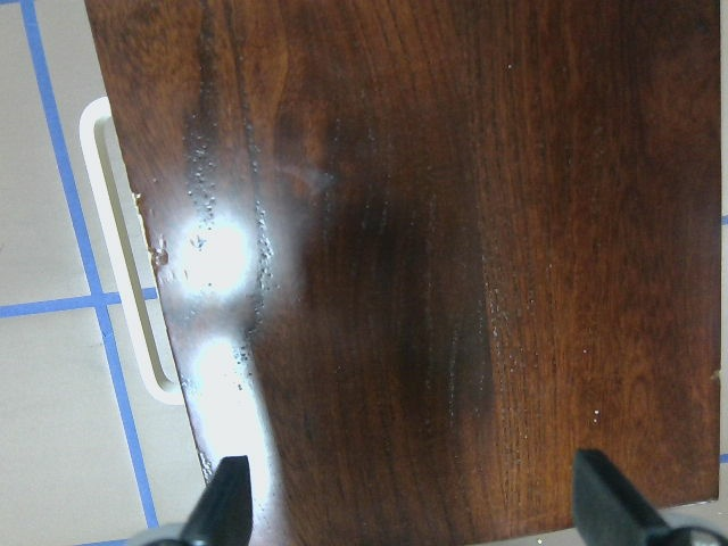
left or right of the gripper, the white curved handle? left
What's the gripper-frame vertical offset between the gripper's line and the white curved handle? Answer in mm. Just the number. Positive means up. +126
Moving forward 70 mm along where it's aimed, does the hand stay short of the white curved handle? Yep.
